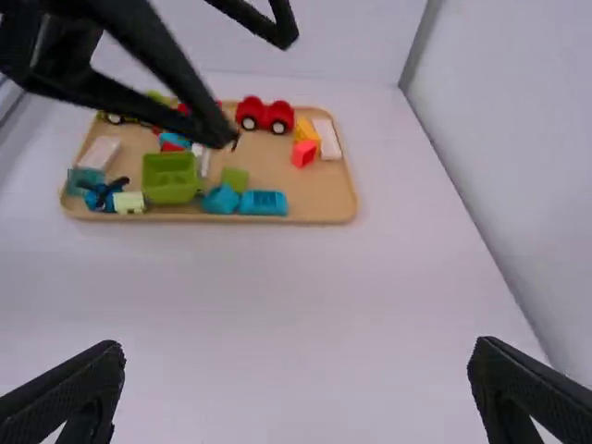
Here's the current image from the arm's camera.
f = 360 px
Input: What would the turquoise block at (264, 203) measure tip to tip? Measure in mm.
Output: 60 mm
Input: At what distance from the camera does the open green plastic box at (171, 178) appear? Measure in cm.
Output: 46.9 cm
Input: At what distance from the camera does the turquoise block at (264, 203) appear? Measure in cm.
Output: 46.3 cm
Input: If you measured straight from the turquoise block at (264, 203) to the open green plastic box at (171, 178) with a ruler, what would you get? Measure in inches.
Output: 4.9 in
